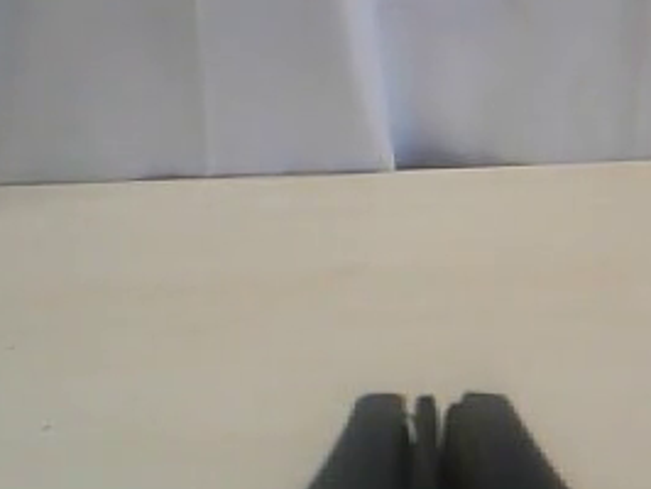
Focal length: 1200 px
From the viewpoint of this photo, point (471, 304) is 566 millimeters away.
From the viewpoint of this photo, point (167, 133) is 707 millimeters away.
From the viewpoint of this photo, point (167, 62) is 684 millimeters away.
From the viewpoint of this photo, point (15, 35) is 684 millimeters away.
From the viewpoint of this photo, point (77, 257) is 642 millimeters away.
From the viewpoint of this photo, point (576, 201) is 658 millimeters away.
